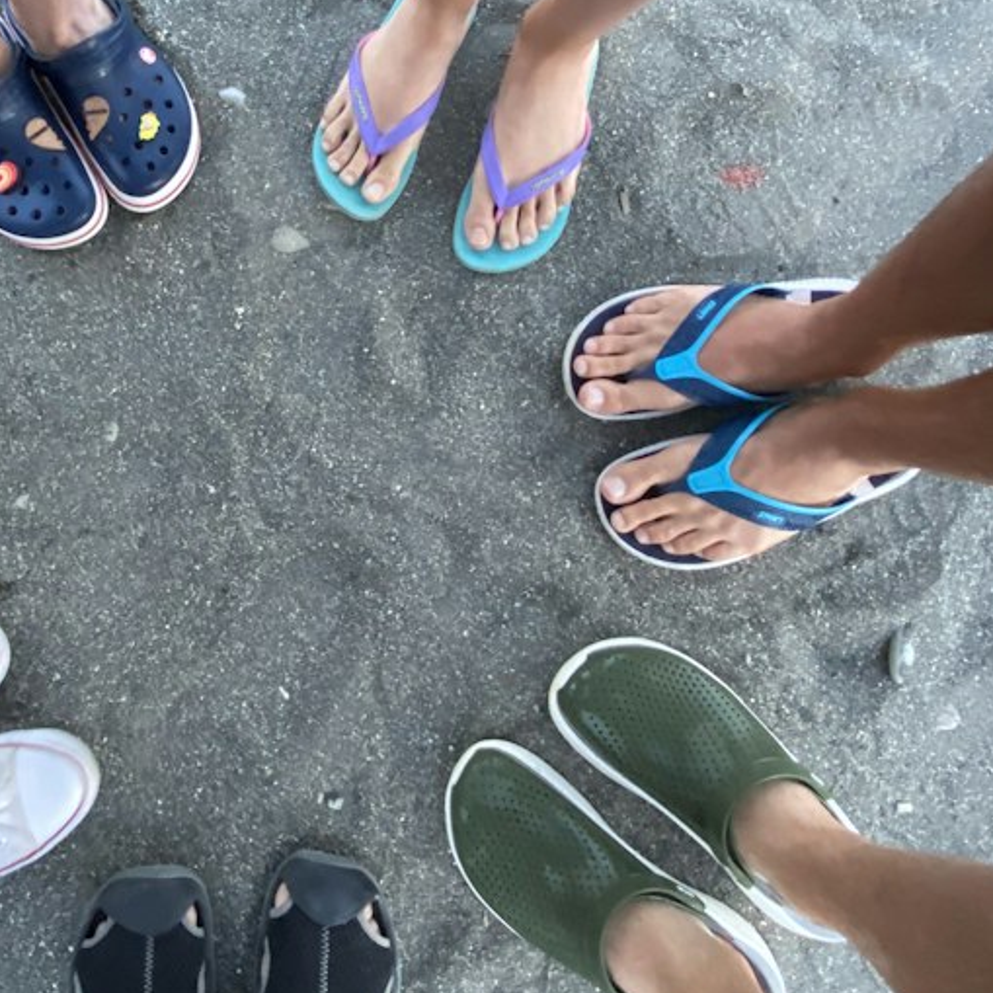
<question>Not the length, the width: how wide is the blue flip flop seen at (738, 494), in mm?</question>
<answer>Around 107 millimetres across.</answer>
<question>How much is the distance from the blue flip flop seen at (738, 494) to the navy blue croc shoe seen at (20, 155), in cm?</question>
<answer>Approximately 58 centimetres.</answer>
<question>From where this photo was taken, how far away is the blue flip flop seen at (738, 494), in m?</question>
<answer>Looks like 1.12 metres.</answer>
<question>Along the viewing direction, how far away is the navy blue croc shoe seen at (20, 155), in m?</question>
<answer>1.16 metres, roughly.</answer>
